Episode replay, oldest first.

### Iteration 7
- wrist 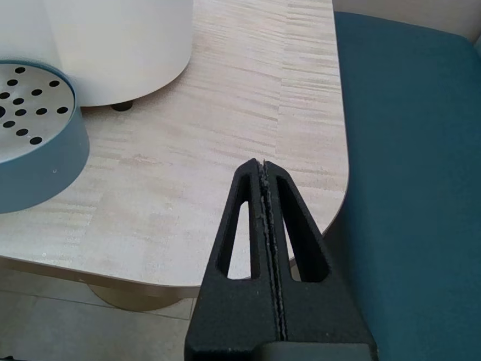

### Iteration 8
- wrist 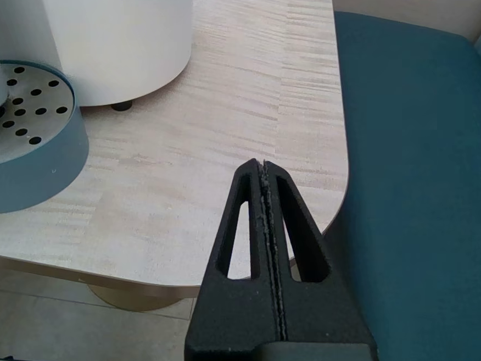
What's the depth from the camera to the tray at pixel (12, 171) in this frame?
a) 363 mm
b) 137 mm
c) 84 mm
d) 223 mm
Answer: d)
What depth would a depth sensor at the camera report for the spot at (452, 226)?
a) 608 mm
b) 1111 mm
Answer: a)
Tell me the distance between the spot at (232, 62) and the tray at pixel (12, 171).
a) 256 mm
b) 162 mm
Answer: a)
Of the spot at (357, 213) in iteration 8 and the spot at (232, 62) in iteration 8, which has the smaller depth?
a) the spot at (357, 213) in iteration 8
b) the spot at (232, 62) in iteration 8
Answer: b)
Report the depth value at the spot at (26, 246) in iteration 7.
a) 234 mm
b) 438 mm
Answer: a)
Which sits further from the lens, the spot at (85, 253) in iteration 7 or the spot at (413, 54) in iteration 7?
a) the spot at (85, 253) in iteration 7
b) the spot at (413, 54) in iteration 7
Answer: b)
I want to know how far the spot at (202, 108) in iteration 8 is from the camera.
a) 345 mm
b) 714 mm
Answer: a)
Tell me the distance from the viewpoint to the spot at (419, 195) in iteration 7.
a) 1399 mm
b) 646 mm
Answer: b)
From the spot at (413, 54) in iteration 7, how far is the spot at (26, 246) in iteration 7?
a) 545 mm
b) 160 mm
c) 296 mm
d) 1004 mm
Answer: d)
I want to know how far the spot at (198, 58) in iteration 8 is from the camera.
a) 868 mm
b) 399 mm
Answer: b)
